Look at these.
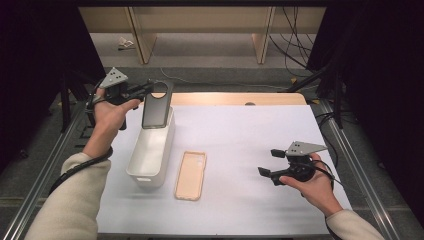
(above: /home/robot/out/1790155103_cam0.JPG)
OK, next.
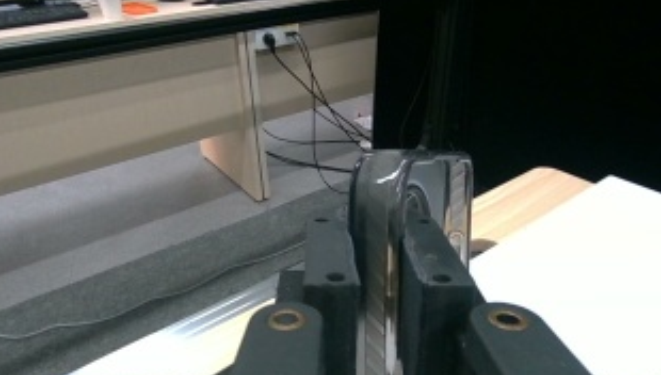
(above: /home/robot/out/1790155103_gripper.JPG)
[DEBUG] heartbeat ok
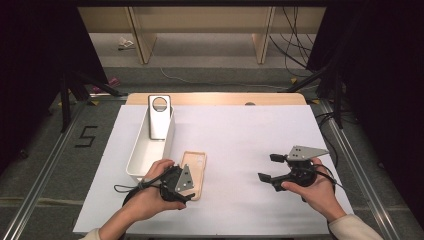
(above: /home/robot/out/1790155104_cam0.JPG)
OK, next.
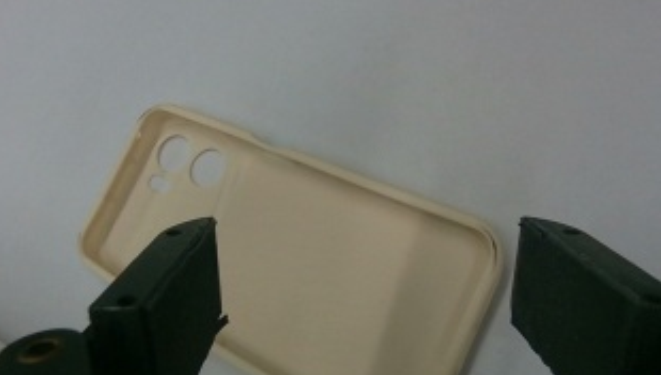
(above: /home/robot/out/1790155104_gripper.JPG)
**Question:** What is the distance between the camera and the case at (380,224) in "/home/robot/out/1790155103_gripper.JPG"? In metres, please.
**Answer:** 0.10 metres

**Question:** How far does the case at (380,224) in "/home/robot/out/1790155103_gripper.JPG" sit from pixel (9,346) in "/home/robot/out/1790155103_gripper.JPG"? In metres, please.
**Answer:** 1.56 metres

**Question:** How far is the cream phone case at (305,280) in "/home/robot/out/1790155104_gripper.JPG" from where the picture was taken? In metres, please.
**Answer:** 0.17 metres

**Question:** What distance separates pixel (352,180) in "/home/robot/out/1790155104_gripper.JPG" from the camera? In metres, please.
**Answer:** 0.17 metres

